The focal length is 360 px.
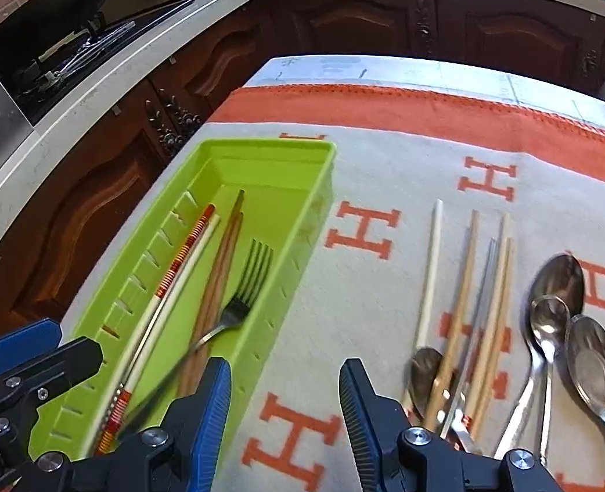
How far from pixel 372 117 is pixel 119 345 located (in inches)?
11.83

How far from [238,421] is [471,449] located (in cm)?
12.8

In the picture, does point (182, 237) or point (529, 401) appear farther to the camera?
point (182, 237)

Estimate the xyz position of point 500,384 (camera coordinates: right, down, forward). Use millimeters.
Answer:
(111, 73, 165)

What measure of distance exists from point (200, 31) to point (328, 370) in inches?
21.22

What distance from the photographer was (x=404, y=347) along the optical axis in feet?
0.631

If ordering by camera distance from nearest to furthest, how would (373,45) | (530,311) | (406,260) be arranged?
1. (530,311)
2. (406,260)
3. (373,45)

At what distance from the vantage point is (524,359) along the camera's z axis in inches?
6.69

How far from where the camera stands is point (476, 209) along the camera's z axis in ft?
0.790

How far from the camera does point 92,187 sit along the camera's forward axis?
0.395m

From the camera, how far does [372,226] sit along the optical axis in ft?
0.820

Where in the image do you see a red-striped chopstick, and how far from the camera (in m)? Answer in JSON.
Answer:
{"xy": [182, 256], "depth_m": 0.260}

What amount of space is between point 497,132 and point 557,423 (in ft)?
0.840

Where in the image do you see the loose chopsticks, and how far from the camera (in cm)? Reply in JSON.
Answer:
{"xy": [465, 290], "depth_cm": 20.3}

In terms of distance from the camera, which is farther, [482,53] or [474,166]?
[482,53]

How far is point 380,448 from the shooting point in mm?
72

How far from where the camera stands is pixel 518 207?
0.770ft

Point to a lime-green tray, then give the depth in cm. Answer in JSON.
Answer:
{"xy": [269, 148], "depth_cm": 26.6}

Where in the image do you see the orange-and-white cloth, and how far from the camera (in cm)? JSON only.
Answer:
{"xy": [385, 175], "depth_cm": 27.9}

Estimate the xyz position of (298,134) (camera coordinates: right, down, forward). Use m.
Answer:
(-0.003, -0.109, 0.337)

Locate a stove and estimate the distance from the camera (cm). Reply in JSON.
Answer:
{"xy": [83, 53], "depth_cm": 47.2}

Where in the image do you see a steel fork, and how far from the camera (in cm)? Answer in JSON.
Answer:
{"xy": [237, 308], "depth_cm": 22.2}

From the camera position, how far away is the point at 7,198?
266 millimetres
